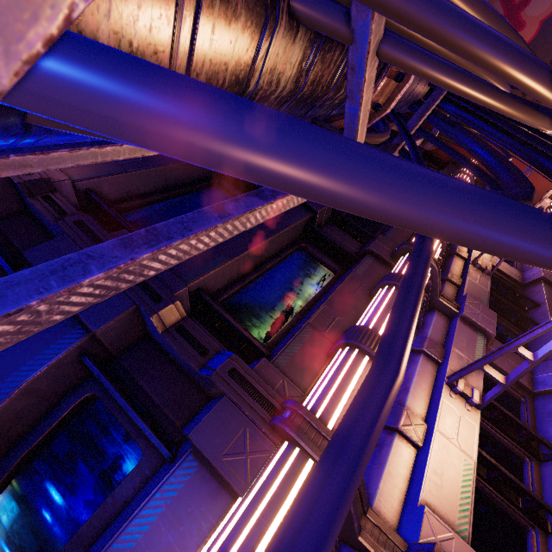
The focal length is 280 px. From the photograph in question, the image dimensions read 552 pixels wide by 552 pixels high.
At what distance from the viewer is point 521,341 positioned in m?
3.69

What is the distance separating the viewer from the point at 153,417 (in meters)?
3.25

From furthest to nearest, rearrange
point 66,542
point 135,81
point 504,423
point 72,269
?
point 504,423 > point 66,542 > point 72,269 > point 135,81

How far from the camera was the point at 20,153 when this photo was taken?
1612 mm

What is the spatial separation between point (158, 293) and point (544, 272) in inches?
464

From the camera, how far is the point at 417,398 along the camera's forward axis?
4.58 metres

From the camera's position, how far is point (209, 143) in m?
0.67

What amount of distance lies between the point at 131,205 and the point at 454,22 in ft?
20.1

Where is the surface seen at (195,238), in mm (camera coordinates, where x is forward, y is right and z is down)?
(1719, -502, -234)

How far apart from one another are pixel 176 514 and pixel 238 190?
6.85 metres

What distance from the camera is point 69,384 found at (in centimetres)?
324

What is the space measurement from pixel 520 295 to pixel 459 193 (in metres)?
10.0

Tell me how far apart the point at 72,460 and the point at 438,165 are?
20.9m

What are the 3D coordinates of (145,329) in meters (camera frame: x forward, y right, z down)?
(3.63, -1.72, 0.71)

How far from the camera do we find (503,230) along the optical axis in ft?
2.88

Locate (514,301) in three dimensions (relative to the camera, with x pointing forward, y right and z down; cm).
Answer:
(833, 720, 77)

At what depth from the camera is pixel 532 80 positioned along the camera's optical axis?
1.47 meters

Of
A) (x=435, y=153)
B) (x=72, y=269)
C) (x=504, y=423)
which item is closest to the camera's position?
(x=72, y=269)

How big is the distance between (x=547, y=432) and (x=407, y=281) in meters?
6.64

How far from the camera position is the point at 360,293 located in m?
5.47

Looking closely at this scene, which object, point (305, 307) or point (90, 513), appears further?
point (305, 307)

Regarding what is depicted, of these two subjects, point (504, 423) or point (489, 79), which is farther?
point (504, 423)

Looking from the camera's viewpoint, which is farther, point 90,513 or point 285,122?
point 90,513
